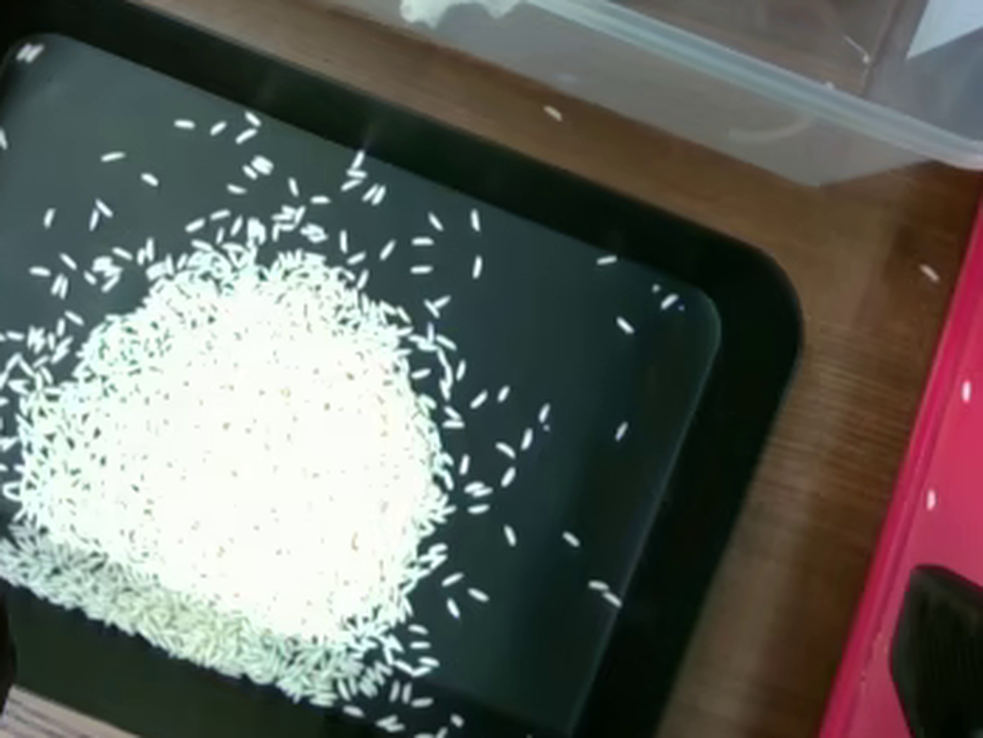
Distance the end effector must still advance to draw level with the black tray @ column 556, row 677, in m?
0.131
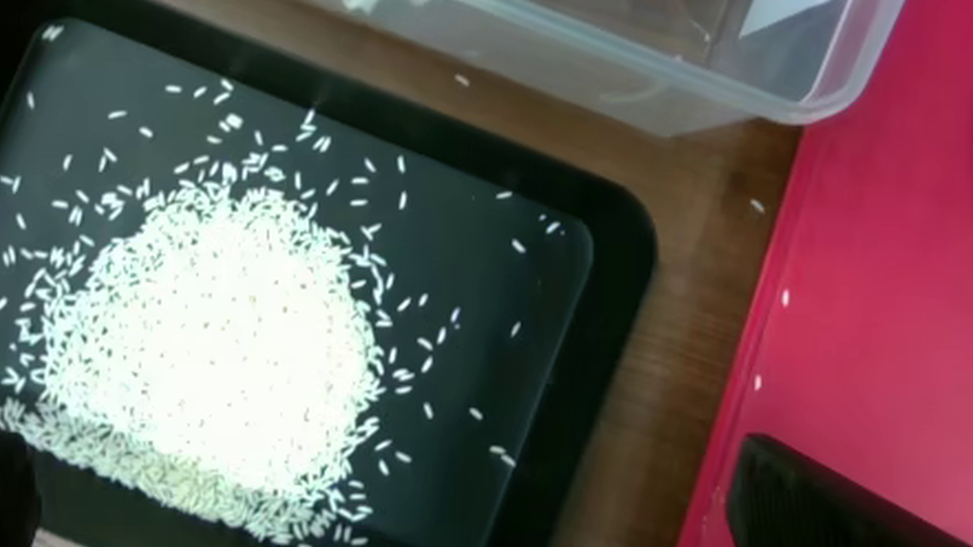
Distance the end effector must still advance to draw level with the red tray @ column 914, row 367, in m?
0.165
